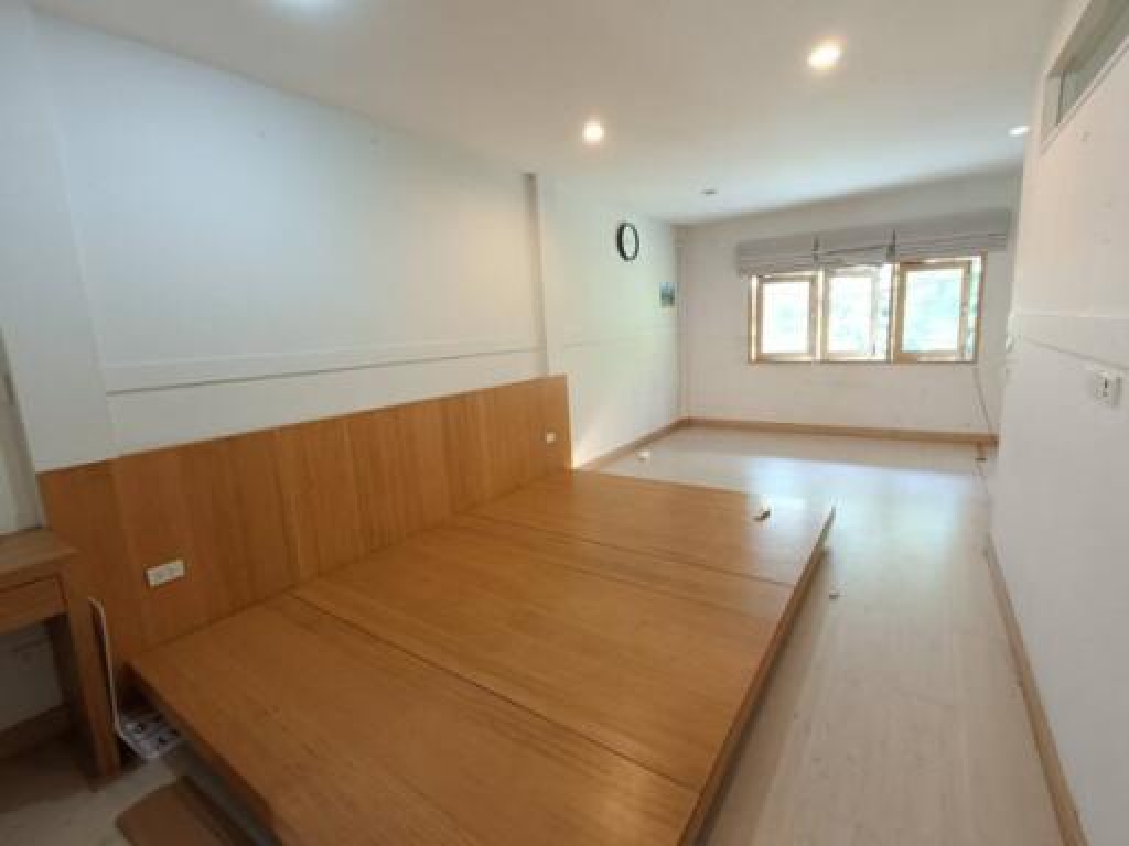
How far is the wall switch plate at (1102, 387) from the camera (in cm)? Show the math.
Edges: (1104, 369), (1104, 405)
Actual size ≈ 9.2 cm
Apparent size = 405 - 369 = 36 px
Focal length ≈ 510 px
Distance = focal length · actual size / apparent size = 510 · 9.2 / 36 = 130.3 cm
